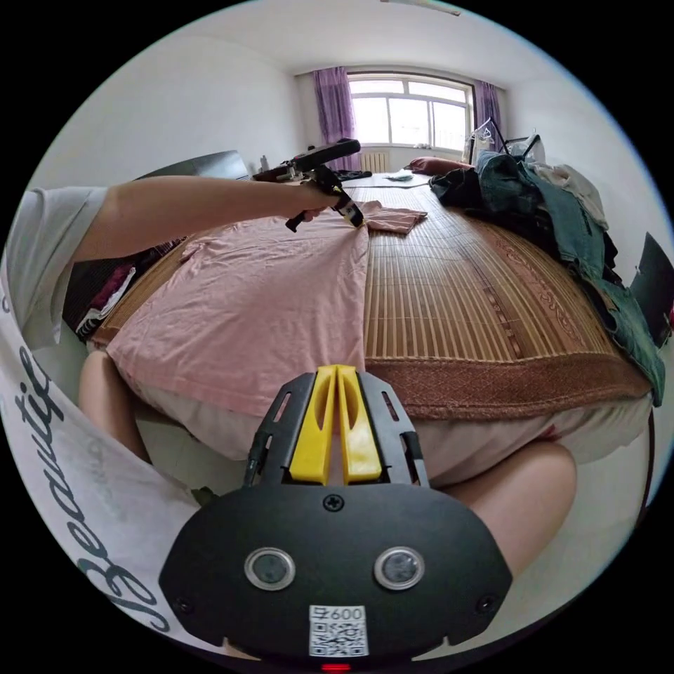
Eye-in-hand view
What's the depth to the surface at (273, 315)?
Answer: 331 millimetres
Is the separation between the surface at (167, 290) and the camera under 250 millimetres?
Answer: No
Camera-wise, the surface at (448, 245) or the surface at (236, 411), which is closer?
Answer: The surface at (236, 411)
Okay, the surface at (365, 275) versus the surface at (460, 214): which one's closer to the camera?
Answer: The surface at (365, 275)
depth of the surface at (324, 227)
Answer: 568 millimetres
